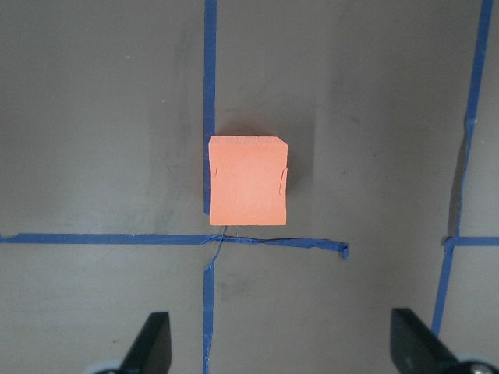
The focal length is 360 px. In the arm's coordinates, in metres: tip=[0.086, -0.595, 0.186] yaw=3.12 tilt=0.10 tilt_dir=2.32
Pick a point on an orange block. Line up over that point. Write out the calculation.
Orange block: pixel (248, 165)
Spot straight below the gripper: (252, 218)
Gap right in the picture ~ -0.006 m
Gap up in the picture ~ 0.056 m
Picture right, in the arm's axes = (cos(yaw), sin(yaw)) = (cos(3.12), sin(3.12)) = (-1.000, 0.022)
Picture up, in the arm's axes = (-sin(yaw), cos(yaw)) = (-0.022, -1.000)
Move = gap right * picture right + gap up * picture up = -0.006 * (-1.000, 0.022) + 0.056 * (-0.022, -1.000) = (0.005, -0.056) m
Target = tip + move = (0.086, -0.595) + (0.005, -0.056) = (0.091, -0.651) m
Distance to move = sqrt(0.005**2 + (-0.056)**2) = 0.056 m
Lined up to begin with (within 0.02 m)? 0.056 >= 0.02, so no
